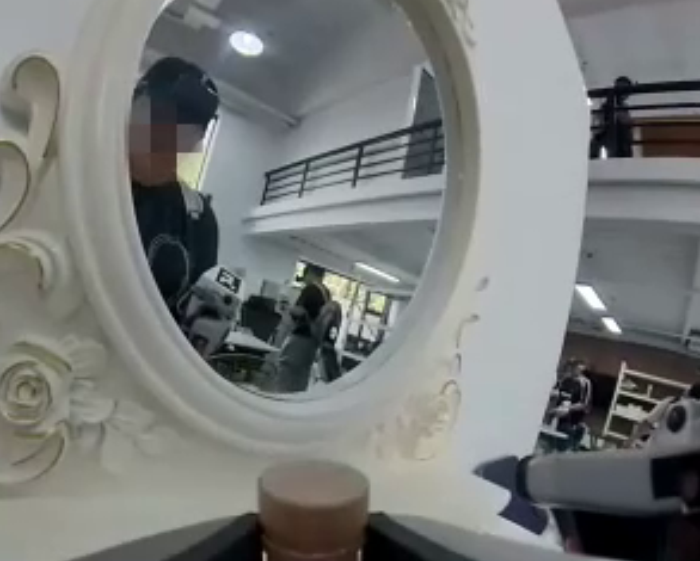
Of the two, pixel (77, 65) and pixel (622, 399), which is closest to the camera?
Pixel (77, 65)
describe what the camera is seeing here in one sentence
A close view of an ornate white oval mirror reflecting a person in dark clothes and a workspace with a railed upper level, with a brown-topped object at the bottom edge and a robot arm part on the right.
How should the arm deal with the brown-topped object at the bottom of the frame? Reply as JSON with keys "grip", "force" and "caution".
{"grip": "close the dark jaws evenly on both sides of it", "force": "gentle but firm", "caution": "keep it clear of the mirror and its carved frame"}
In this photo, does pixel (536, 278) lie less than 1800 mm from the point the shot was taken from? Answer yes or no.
Yes
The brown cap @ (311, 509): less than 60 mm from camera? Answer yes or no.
No
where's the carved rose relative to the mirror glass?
The carved rose is on the white frame, to the lower left of the mirror glass.
